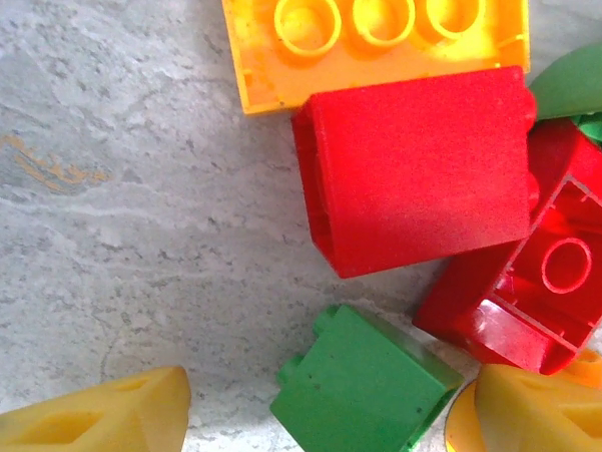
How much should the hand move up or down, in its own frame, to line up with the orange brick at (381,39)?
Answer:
2.9 inches up
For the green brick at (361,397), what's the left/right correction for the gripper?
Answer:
0.2 inches right
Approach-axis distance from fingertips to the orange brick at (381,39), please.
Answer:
0.8 inches
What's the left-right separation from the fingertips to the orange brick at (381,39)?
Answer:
0.4 inches right
